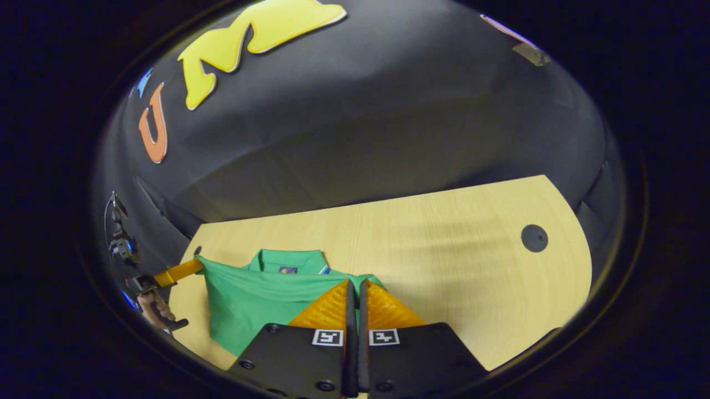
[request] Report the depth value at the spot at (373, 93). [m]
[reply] I'd say 0.171 metres.
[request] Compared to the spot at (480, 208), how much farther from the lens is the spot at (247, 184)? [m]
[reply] Roughly 0.094 metres farther from the camera.
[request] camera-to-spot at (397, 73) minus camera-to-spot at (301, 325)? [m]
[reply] Something like 0.073 metres.
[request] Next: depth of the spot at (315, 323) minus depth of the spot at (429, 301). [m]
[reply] -0.087 metres, approximately.
